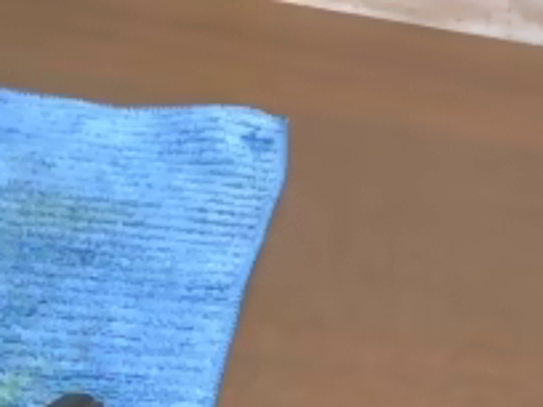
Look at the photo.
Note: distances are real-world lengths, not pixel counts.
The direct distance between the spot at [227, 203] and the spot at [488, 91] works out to 20.7 cm.
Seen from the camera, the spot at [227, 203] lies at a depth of 40.9 cm.
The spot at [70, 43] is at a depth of 52.7 cm.
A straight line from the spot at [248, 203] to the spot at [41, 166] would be 9.6 cm long.
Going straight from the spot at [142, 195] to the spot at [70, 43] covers 15.8 cm.
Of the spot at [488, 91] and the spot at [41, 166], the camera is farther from the spot at [488, 91].
